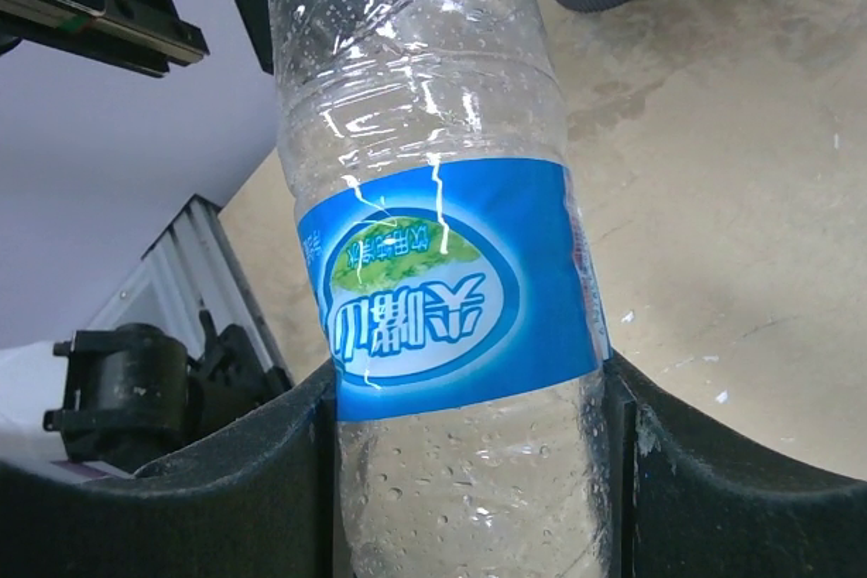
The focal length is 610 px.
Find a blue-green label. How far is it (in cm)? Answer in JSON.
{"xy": [444, 248], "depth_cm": 10.1}
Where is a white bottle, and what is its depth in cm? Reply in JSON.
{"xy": [424, 118], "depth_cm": 10.8}
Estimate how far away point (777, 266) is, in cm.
33.1
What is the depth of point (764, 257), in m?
0.337
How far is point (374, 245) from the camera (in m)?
0.103
